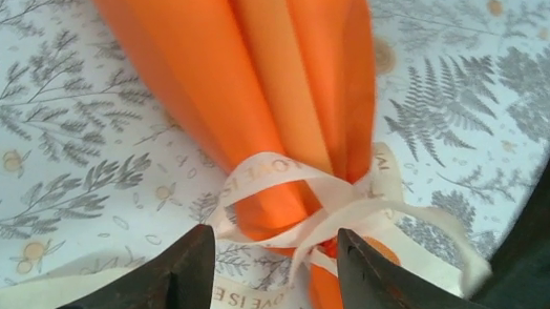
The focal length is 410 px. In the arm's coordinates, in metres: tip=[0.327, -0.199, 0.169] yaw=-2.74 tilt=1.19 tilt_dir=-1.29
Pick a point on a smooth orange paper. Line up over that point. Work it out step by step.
Smooth orange paper: at (244, 26)
Where the gripper would land: (213, 272)
Error right in the image: about -0.004 m
Error up in the image: about 0.132 m
Image right, in the arm's axes = (cos(yaw), sin(yaw)) = (cos(-2.74), sin(-2.74)) = (-0.920, -0.391)
Image up, in the arm's axes = (-sin(yaw), cos(yaw)) = (0.391, -0.920)
Move = error right * image right + error up * image up = -0.004 * (-0.920, -0.391) + 0.132 * (0.391, -0.920) = (0.055, -0.120) m
Target = tip + move = (0.327, -0.199) + (0.055, -0.120) = (0.382, -0.319) m
Length of the move = sqrt(0.055^2 + (-0.120)^2) = 0.132 m
Lined up before moving (within 0.02 m)? 0.132 >= 0.02, so no
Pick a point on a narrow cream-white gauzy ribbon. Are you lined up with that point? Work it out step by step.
Narrow cream-white gauzy ribbon: at (345, 203)
Where the gripper would land: (213, 272)
Error right in the image: about 0.068 m
Error up in the image: about 0.036 m
Image right, in the arm's axes = (cos(yaw), sin(yaw)) = (cos(-2.74), sin(-2.74)) = (-0.920, -0.391)
Image up, in the arm's axes = (-sin(yaw), cos(yaw)) = (0.391, -0.920)
Move = error right * image right + error up * image up = 0.068 * (-0.920, -0.391) + 0.036 * (0.391, -0.920) = (-0.048, -0.060) m
Target = tip + move = (0.327, -0.199) + (-0.048, -0.060) = (0.279, -0.259) m
Length of the move = sqrt((-0.048)^2 + (-0.060)^2) = 0.077 m
Lined up (within 0.02 m)? 0.077 >= 0.02, so no
